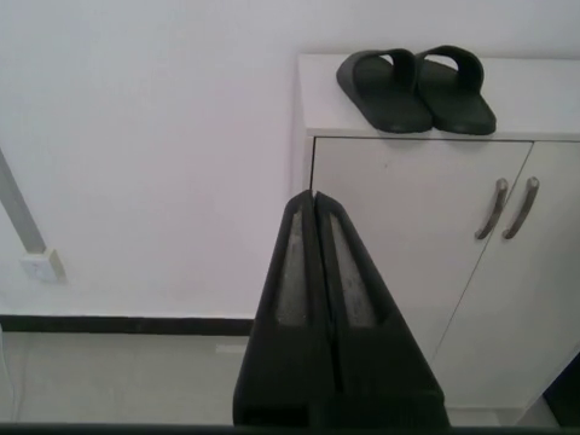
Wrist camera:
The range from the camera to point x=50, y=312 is 0.924 meters.
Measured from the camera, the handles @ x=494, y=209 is 0.456 meters away.
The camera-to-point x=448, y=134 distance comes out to 0.403 meters.
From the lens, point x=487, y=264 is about 0.526 meters away.
